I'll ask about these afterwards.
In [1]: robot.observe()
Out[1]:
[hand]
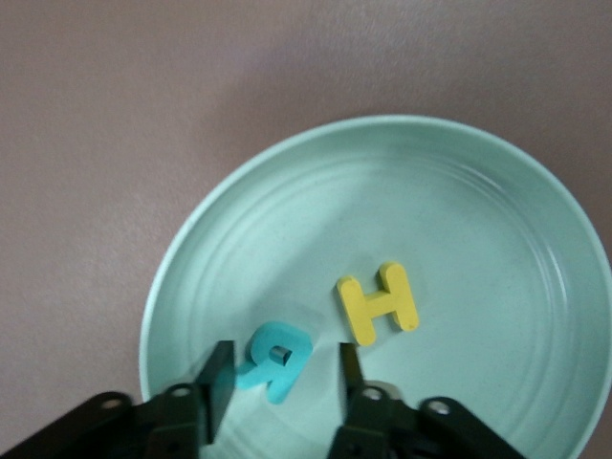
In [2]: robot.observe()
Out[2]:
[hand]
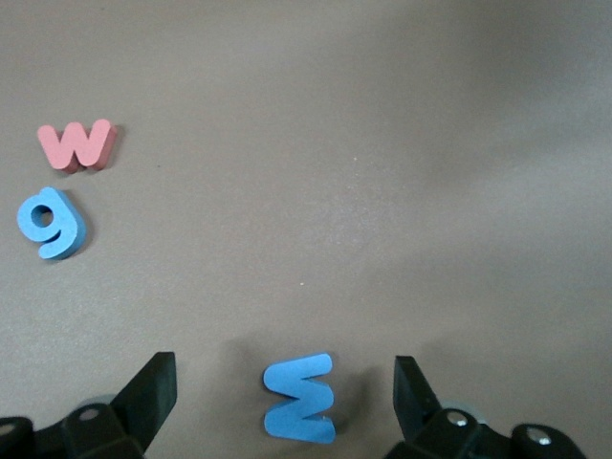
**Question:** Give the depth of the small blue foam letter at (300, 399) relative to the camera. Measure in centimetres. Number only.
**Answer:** 16.7

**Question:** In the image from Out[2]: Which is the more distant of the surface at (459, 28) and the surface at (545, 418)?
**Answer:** surface at (459, 28)

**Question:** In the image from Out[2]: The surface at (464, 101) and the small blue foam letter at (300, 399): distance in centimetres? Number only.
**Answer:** 17.6

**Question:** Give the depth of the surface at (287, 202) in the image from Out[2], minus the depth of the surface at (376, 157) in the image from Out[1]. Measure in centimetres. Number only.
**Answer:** 3.4

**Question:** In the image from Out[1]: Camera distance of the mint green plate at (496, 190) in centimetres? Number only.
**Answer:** 15.8

